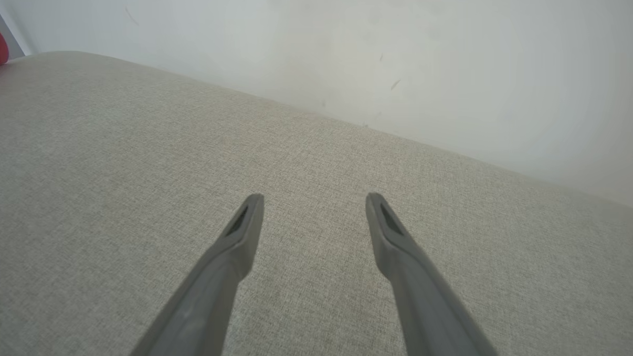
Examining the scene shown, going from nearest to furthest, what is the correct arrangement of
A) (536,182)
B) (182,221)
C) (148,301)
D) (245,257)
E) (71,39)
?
(245,257)
(148,301)
(182,221)
(536,182)
(71,39)

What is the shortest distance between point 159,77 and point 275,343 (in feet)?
1.165

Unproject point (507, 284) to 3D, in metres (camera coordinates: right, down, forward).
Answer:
(0.128, 0.072, 0.168)

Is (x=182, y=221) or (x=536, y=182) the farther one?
(x=536, y=182)

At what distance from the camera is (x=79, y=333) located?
5.07 inches

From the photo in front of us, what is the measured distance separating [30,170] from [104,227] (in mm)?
99

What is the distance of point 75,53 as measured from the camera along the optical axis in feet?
1.277

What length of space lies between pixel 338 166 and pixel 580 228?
0.222 meters

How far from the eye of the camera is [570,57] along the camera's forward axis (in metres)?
0.302

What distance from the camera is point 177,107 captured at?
0.284 metres

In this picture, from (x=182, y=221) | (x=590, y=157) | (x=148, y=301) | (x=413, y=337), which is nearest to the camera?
(x=413, y=337)

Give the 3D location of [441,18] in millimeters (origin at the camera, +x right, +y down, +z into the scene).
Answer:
(165, -213, 331)

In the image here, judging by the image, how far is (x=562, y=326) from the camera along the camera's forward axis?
0.151m

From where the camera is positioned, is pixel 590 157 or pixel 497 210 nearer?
pixel 497 210

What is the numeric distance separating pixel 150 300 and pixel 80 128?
20.0cm

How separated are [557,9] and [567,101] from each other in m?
0.123

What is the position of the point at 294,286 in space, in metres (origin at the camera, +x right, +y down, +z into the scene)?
(-0.013, 0.064, 0.154)

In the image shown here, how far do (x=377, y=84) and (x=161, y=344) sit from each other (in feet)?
1.429

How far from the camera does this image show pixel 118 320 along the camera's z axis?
0.134 metres

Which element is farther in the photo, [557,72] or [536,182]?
[557,72]

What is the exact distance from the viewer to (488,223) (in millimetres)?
206

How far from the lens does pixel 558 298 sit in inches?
6.47

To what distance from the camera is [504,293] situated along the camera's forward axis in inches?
6.42
